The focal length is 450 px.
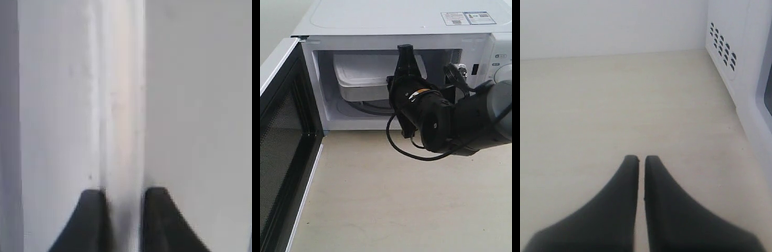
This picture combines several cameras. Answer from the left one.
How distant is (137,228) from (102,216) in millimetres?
14

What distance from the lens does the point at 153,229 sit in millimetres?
97

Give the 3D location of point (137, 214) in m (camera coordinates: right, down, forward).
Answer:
(0.003, 0.021, 0.110)

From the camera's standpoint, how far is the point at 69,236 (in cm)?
9.1

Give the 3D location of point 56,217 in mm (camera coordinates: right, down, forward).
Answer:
(-26, 35, 174)

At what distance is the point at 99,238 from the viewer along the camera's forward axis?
0.317 ft

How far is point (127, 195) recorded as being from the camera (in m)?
0.106

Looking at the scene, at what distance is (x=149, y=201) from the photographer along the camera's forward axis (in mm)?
109

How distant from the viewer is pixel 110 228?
4.38 inches

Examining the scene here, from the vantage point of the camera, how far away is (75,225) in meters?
0.096

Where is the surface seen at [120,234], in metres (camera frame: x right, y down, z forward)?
(-0.001, 0.026, 0.112)

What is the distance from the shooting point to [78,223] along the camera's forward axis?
9.7cm

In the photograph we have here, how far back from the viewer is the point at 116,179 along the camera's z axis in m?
0.104
